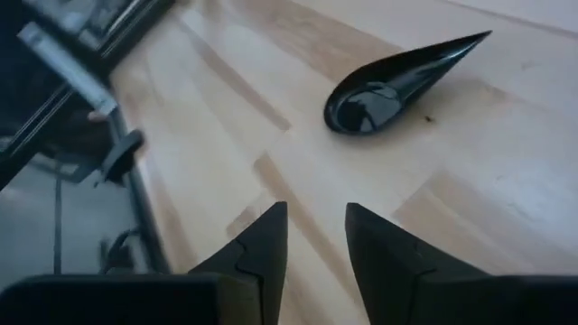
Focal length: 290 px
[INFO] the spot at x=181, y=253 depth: 24 cm
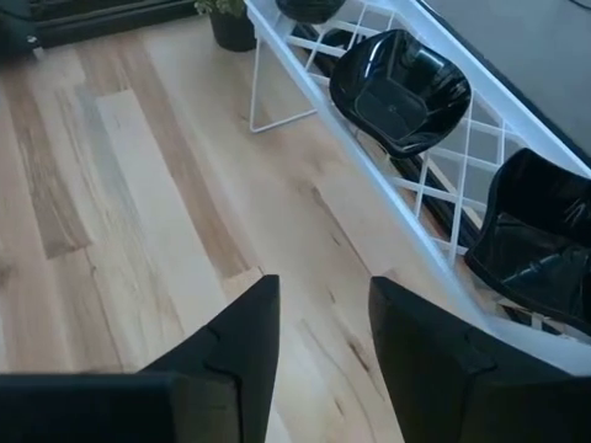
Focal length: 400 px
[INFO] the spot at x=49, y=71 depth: 46 cm
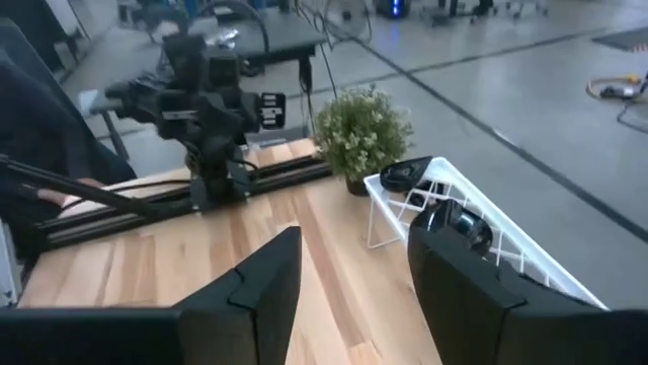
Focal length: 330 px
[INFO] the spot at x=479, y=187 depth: 191 cm
